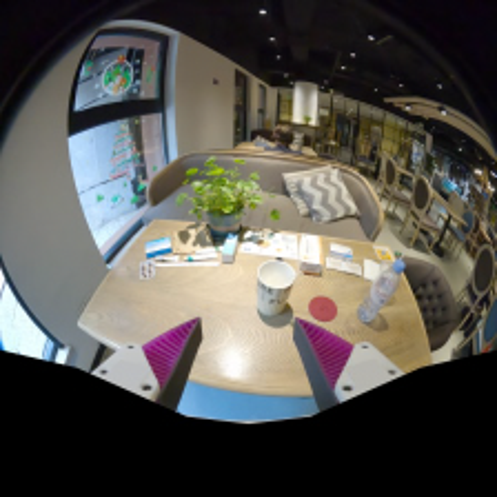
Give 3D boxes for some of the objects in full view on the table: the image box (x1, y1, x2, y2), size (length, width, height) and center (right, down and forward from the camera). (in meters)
- white cup: [257, 260, 297, 315], [0.092, 0.091, 0.132], [0.068, 0.109, 0.487] m

